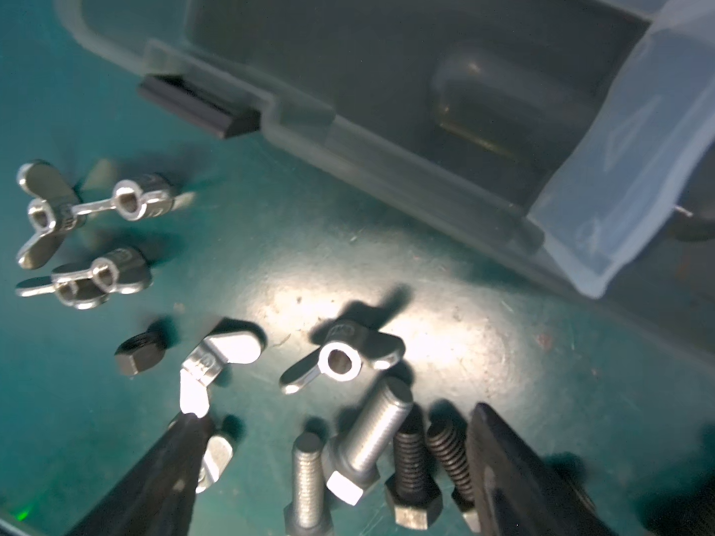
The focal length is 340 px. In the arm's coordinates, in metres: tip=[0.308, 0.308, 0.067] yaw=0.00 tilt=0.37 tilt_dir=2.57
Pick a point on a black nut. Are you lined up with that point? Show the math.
Black nut: pixel (140, 352)
Spot straight below the gripper: (356, 355)
Gap right in the picture ≈ -0.112 m
Gap up in the picture ≈ -0.020 m
Picture right, in the arm's axes = (cos(yaw), sin(yaw)) = (cos(0.00), sin(0.00)) = (1.000, 0.000)
Picture up, in the arm's axes = (-sin(yaw), cos(yaw)) = (0.000, 1.000)
Move = gap right · picture right + gap up · picture up = -0.112 · (1.000, 0.000) + (-0.020) · (0.000, 1.000) = (-0.112, -0.020) m
Target = tip + move = (0.308, 0.308) + (-0.112, -0.020) = (0.196, 0.288) m
Distance to move = √((-0.112)² + (-0.020)²) = 0.114 m
Lined up (within 0.02 m)? 0.114 ≥ 0.02, so no
